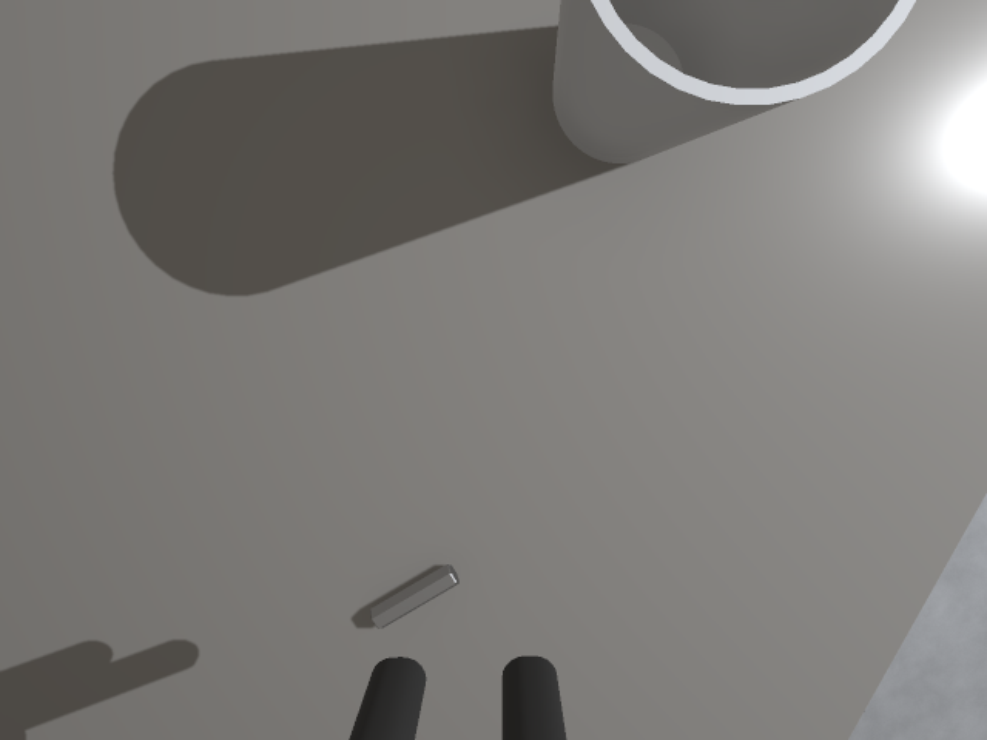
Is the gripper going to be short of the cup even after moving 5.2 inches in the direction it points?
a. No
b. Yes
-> a
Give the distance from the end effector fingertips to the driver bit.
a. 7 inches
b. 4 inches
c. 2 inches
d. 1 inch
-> b
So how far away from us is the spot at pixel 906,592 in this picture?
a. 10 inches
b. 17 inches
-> a
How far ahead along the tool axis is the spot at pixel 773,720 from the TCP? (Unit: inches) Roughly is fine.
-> 4 inches
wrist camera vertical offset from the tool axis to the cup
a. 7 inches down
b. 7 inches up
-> b
